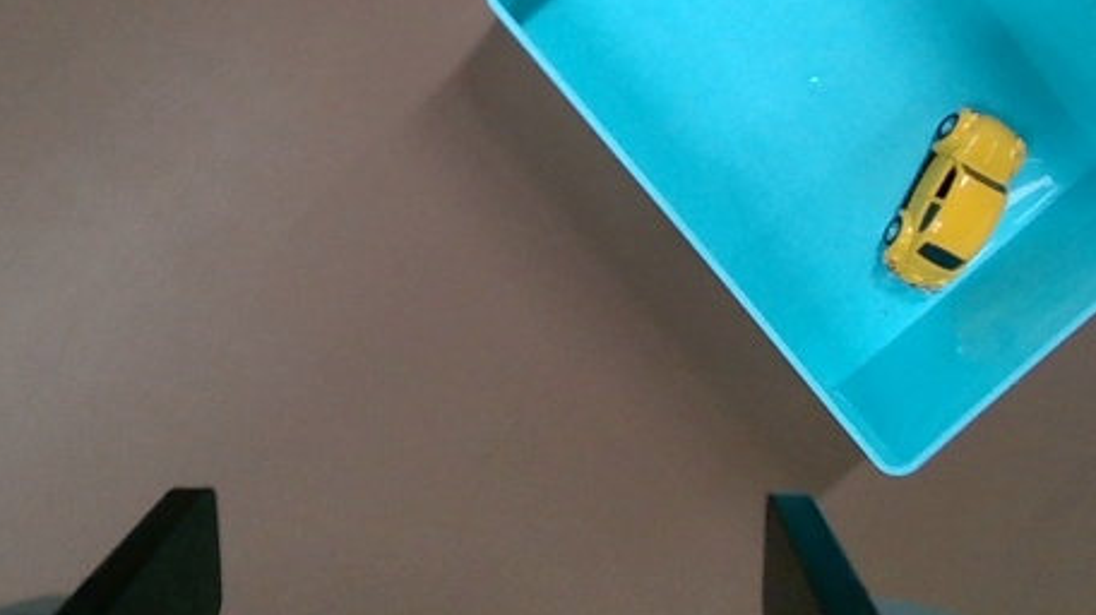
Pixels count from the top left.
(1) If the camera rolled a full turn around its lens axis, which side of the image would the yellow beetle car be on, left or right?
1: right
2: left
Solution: 1
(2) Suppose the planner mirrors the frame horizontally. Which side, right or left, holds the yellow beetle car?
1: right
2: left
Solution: 2
